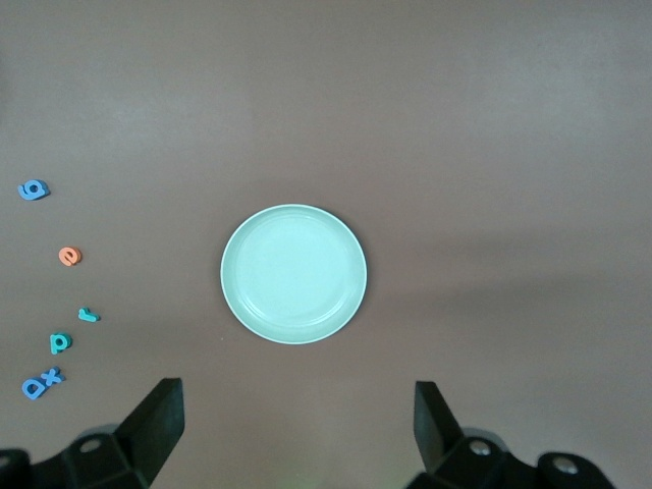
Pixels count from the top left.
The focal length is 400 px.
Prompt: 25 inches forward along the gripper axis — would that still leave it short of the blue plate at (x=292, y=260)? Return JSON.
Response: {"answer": false}

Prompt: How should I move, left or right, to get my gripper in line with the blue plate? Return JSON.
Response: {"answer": "left"}

